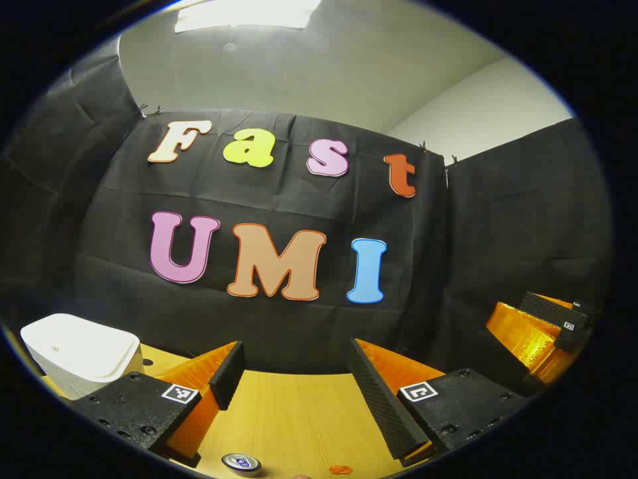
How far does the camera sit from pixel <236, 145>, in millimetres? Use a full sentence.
Seen from the camera, pixel <236, 145> lies at a depth of 799 mm.

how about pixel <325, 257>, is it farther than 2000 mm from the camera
No.

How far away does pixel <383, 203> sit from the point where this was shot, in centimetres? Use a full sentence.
Pixel <383, 203> sits 84.9 cm from the camera.

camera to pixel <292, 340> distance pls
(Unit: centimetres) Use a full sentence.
The camera sees pixel <292, 340> at a depth of 73.1 cm.

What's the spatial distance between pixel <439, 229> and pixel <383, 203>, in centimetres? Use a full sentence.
In the real scene, pixel <439, 229> and pixel <383, 203> are separated by 28.5 cm, point to point.

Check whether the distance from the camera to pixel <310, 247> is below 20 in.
No.

